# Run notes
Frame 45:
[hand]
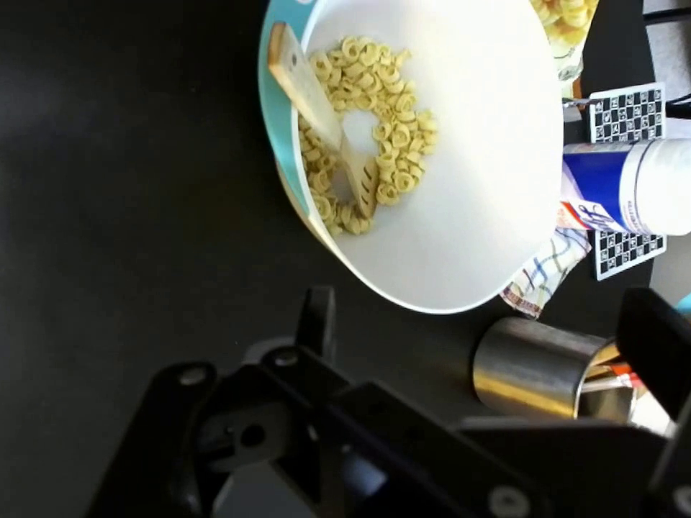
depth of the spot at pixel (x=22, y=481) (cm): 41
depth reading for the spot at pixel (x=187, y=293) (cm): 46
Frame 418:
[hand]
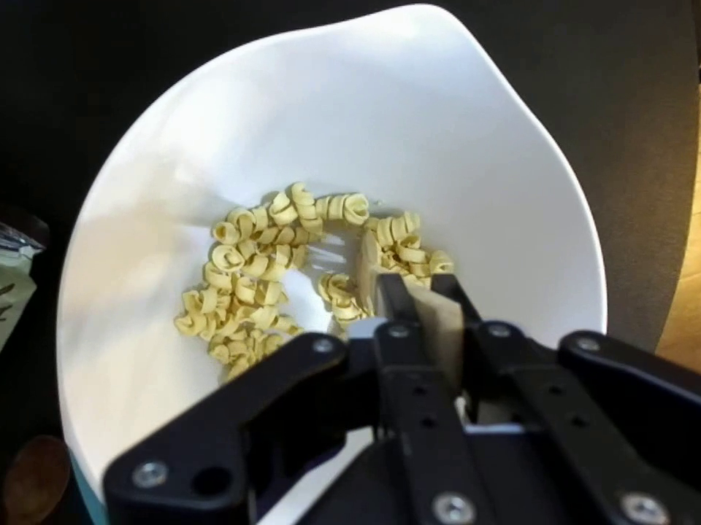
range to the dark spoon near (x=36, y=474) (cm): 37
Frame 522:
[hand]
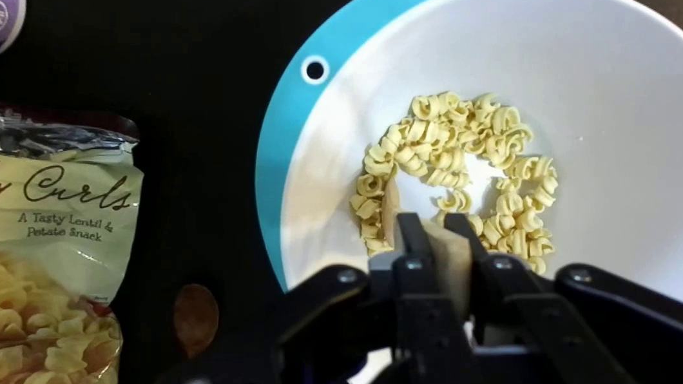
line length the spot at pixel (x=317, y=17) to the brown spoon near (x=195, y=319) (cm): 29
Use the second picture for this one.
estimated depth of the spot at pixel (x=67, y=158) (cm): 39
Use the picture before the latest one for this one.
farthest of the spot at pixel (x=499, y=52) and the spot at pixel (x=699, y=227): spot at pixel (x=699, y=227)
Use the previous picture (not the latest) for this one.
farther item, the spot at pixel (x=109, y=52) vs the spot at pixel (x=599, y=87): spot at pixel (x=599, y=87)
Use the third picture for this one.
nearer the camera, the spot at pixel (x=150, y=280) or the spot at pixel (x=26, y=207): spot at pixel (x=26, y=207)
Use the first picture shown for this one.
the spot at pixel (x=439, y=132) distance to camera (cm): 52
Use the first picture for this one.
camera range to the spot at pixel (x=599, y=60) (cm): 74
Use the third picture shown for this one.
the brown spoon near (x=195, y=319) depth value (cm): 44
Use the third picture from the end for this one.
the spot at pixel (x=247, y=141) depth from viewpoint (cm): 47
